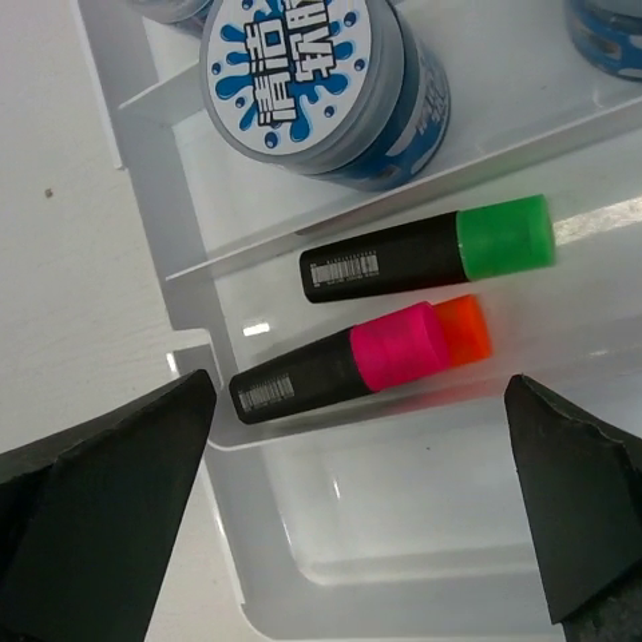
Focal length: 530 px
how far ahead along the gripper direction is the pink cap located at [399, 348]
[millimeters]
34 mm
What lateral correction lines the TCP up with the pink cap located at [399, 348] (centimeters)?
right by 1.3 cm
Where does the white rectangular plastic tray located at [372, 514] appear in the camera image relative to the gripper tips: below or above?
below
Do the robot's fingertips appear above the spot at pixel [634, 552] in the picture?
yes
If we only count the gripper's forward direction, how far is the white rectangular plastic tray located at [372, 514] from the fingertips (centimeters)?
0.6 cm
